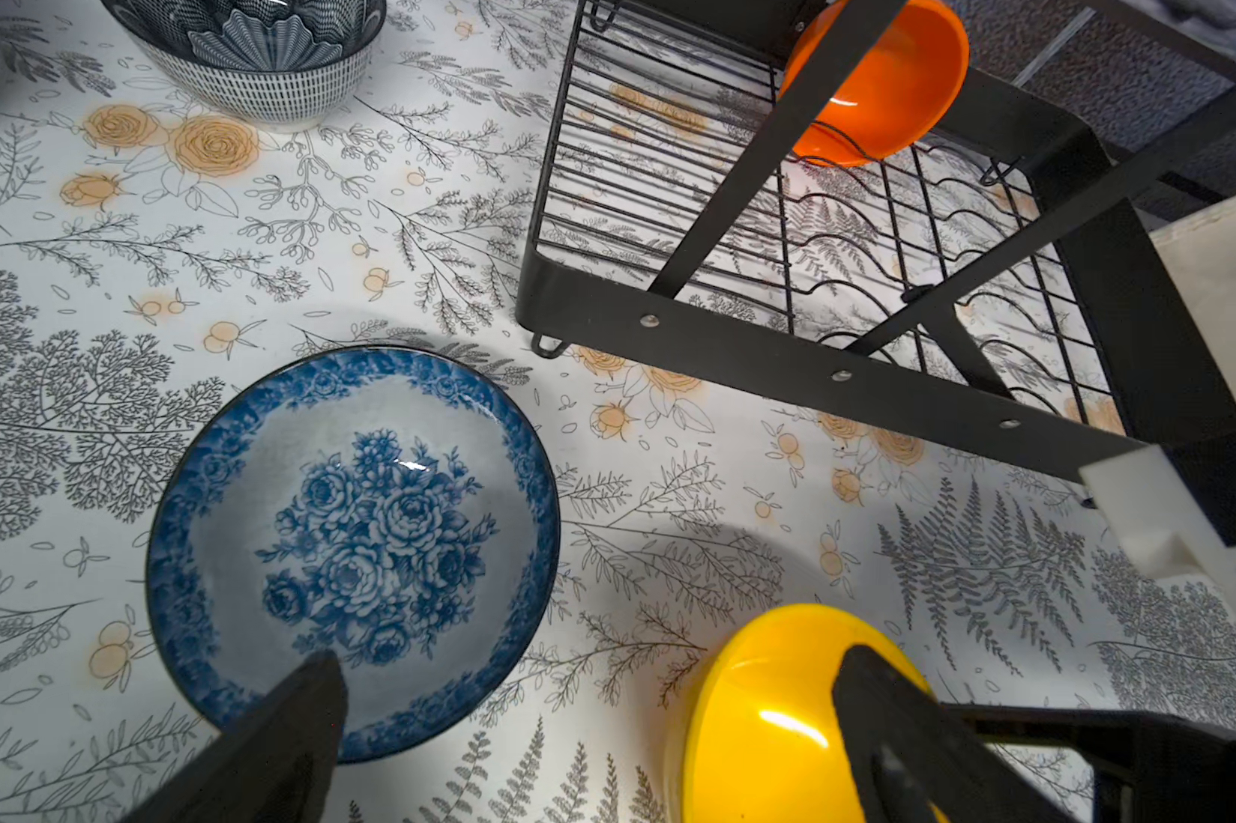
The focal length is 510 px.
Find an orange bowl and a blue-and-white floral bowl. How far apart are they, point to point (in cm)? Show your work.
Orange bowl: at (900, 89), depth ≈ 34.4 cm
Blue-and-white floral bowl: at (355, 523), depth ≈ 19.9 cm
Offset in the image plane ≈ 38.7 cm
Depth offset = 34.4 - 19.9 = 14.5 cm
Total distance = sqrt(offset in the image plane^2 + depth offset^2) = sqrt(38.7^2 + 14.5^2) = 41.3 cm
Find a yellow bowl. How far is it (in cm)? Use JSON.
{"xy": [765, 759], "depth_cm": 20.5}
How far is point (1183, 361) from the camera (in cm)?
31.0
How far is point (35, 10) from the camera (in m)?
0.260
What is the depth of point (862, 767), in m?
0.084
